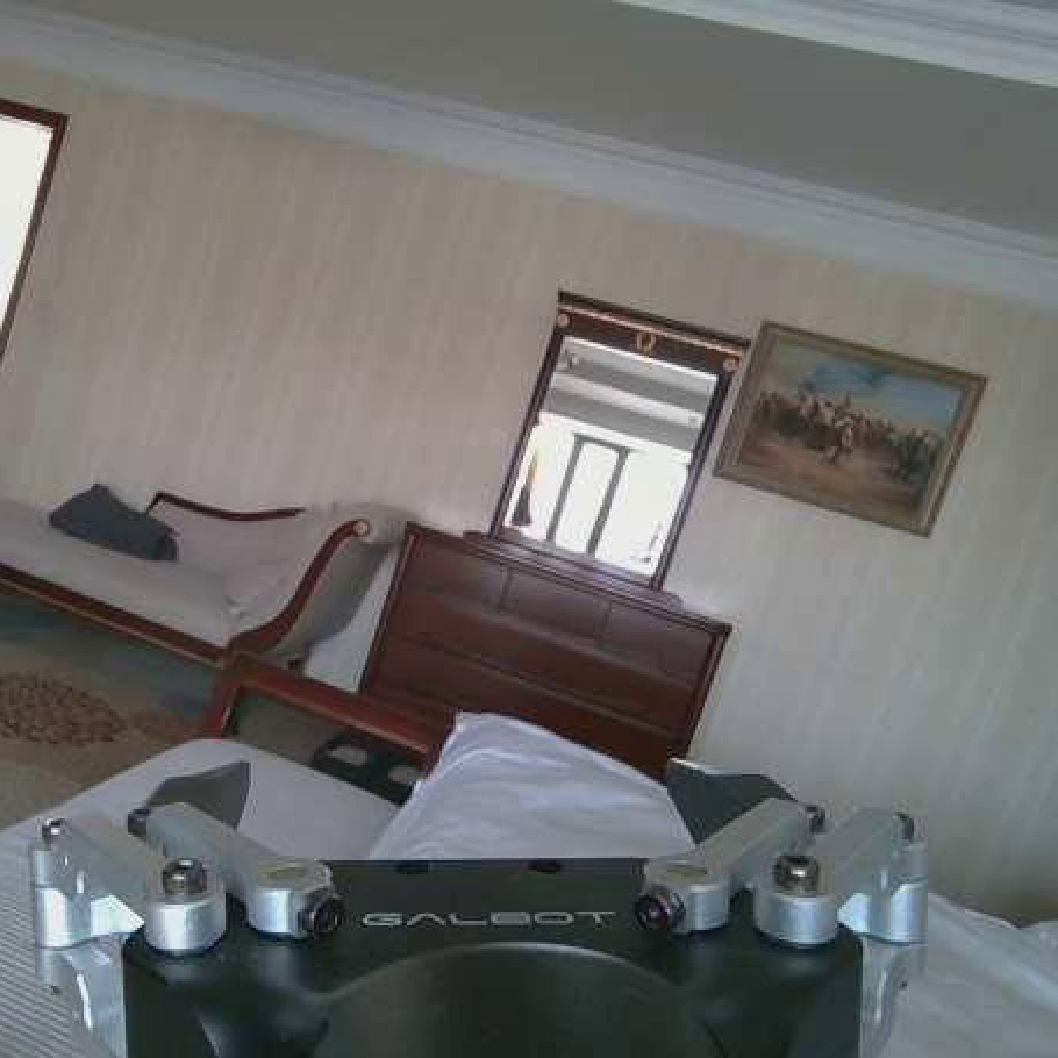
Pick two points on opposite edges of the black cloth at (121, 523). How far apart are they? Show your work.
Actual span ≈ 45.4 cm
Edge pixels: (67, 502), (175, 545)
Apparent span = √((175 - 67)² + (545 - 502)²) = 116 px
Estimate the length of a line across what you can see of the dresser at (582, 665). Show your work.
Actual span ≈ 113.1 cm
Edge pixels: (386, 607), (703, 702)
Apparent span = √((703 - 386)² + (702 - 607)²) = 331 px
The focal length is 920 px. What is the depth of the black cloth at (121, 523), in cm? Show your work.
Distance from the camera = focal length × actual span / apparent span = 920 × 45.4 / 116 = 360.1 cm
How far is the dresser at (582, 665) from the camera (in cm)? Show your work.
Distance from the camera = focal length × actual span / apparent span = 920 × 113.1 / 331 = 314.4 cm
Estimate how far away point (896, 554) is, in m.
3.358
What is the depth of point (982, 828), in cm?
332.0
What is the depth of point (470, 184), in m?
3.631
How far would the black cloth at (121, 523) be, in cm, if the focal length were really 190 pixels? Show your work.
Distance from the camera = focal length × actual span / apparent span = 190 × 45.4 / 116 = 74.4 cm
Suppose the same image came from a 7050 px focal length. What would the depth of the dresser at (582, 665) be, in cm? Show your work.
Distance from the camera = focal length × actual span / apparent span = 7050 × 113.1 / 331 = 2408.9 cm
